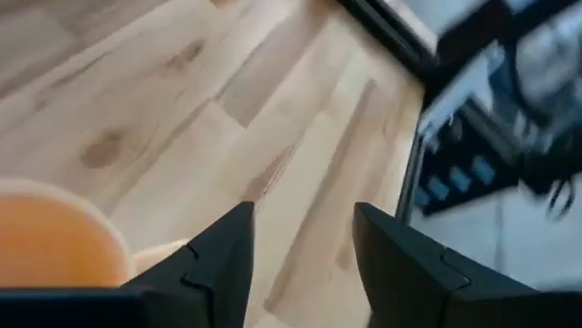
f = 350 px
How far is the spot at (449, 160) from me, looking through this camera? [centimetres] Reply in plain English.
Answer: Relative to the camera, the spot at (449, 160) sits at a depth of 60.9cm.
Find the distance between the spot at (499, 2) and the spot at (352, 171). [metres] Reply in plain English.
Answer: A string stretched from the spot at (499, 2) to the spot at (352, 171) would measure 0.320m.
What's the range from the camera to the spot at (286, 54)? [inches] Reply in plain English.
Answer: The spot at (286, 54) sits 16.3in from the camera.
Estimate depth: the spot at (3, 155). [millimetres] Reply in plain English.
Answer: The distance between the lens and the spot at (3, 155) is 202mm.
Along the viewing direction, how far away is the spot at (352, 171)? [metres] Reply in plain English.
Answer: The camera is separated from the spot at (352, 171) by 0.395m.
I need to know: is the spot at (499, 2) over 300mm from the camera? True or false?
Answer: true
